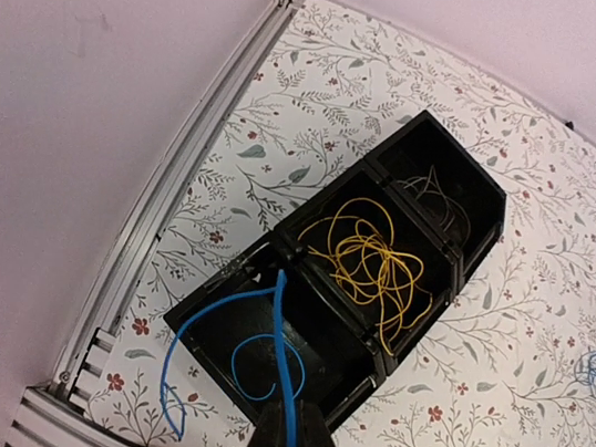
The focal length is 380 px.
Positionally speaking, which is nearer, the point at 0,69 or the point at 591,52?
the point at 0,69

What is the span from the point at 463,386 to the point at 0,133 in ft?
1.622

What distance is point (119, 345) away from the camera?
1.097 ft

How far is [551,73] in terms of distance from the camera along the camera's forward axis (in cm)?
55.9

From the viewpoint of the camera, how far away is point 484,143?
527 millimetres

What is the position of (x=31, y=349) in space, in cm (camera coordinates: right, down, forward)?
(-26.1, 12.4, 29.3)

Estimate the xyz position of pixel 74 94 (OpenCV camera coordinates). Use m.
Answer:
(-0.168, -0.098, 0.240)

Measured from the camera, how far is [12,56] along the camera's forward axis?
162 mm

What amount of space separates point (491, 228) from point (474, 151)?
153 mm

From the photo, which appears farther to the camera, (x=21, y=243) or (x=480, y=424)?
(x=480, y=424)

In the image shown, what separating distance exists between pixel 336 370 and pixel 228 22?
0.463 meters

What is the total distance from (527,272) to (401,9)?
1.590 feet

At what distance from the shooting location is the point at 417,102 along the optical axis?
1.731ft

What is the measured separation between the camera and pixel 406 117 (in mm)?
510

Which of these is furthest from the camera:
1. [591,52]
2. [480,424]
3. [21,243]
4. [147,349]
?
[591,52]

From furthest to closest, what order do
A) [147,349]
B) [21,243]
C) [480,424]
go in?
[480,424], [147,349], [21,243]

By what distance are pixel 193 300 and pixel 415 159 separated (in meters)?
0.322

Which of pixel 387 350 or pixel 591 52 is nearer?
pixel 387 350

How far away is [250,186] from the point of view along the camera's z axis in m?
0.425

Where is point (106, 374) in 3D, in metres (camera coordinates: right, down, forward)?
(-0.189, 0.150, 0.321)

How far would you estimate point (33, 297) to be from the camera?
279 mm

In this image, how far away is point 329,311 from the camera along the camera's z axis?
0.315 m

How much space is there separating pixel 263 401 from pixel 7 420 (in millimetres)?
272
